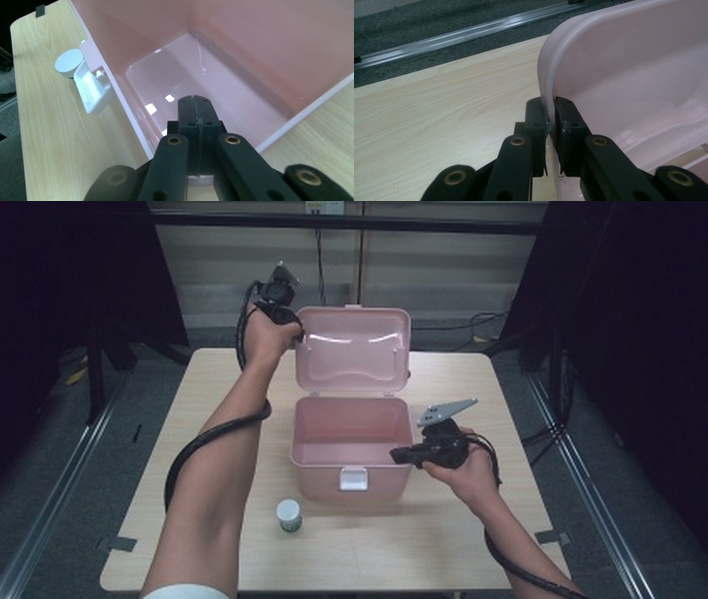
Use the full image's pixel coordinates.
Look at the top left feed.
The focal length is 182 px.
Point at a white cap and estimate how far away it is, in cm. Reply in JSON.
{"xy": [68, 63], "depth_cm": 23.3}
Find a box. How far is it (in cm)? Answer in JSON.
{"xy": [259, 38], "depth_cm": 21.1}
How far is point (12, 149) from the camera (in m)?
0.327
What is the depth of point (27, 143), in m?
0.247
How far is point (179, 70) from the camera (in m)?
0.262
